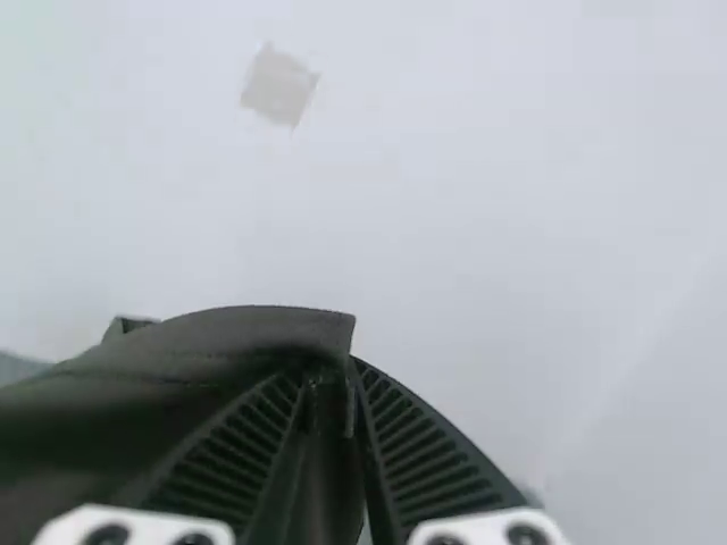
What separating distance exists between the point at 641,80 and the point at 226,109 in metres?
0.410

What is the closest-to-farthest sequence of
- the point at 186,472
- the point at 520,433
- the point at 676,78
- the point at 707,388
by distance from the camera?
the point at 186,472, the point at 676,78, the point at 707,388, the point at 520,433

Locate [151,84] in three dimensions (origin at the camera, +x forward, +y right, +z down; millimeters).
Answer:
(463, -201, -170)

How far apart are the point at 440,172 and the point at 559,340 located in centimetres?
27.7

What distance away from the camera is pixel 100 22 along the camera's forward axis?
43.4cm

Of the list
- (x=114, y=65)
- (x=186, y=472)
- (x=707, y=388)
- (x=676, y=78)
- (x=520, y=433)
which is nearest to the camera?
(x=186, y=472)

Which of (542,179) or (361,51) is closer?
(361,51)

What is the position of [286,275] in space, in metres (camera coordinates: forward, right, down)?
(0.562, -0.097, 0.003)

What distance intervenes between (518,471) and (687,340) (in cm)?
29.1

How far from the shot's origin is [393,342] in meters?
0.615

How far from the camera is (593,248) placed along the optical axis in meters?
0.598

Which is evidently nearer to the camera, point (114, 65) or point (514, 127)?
point (114, 65)

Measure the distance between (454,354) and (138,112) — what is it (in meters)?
0.435

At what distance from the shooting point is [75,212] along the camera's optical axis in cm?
50.4

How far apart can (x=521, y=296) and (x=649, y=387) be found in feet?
0.696

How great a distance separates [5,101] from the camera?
0.452m

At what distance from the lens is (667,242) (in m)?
0.610

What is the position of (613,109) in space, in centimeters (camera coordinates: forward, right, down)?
(52.7, 24.5, -16.8)

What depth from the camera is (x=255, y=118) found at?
489 mm

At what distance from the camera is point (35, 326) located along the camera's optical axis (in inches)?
21.44

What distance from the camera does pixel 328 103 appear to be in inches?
19.35

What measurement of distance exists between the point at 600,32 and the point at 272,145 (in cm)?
33.3

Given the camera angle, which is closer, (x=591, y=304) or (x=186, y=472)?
(x=186, y=472)
